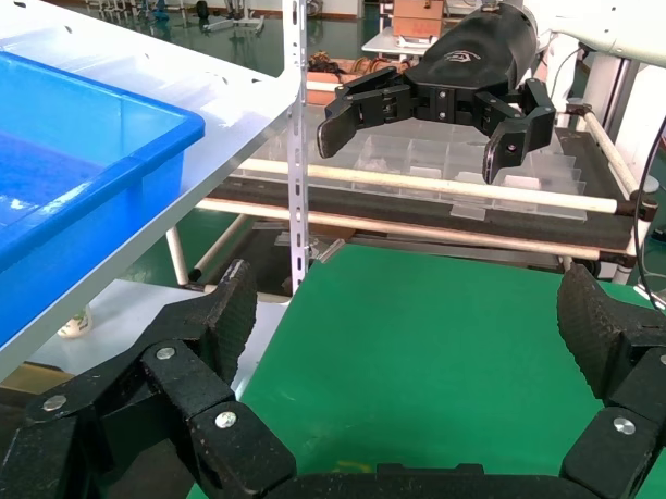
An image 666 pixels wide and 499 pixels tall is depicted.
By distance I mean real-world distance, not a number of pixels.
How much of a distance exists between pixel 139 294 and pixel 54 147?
491mm

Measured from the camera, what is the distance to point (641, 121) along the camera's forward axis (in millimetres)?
1414

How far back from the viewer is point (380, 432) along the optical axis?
20.72 inches

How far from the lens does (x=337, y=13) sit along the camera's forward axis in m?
4.82

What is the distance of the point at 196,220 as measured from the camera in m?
2.19

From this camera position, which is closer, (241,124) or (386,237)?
(241,124)

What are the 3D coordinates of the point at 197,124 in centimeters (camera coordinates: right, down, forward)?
(-10.2, -9.5, 37.3)

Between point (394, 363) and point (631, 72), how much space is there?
152.3 cm

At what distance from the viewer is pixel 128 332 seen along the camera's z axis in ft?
2.69

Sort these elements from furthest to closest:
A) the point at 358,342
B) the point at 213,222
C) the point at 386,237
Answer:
the point at 213,222 > the point at 386,237 > the point at 358,342

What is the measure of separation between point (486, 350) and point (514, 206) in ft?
1.52

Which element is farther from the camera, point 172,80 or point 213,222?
point 213,222

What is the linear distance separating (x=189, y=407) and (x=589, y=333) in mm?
108

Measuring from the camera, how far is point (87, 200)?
281 millimetres

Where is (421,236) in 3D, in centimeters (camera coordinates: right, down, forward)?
(19.2, -2.8, 100.5)

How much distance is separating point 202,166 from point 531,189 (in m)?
0.72

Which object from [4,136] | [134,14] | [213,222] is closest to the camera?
[4,136]

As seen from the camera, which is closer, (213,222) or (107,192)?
(107,192)

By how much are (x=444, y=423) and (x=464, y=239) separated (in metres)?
0.51

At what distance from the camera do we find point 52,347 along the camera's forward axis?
2.591ft

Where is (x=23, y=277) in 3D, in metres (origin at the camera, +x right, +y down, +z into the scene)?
(-0.158, 0.015, 0.260)

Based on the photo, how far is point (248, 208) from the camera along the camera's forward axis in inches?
42.07

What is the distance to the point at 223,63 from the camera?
675mm
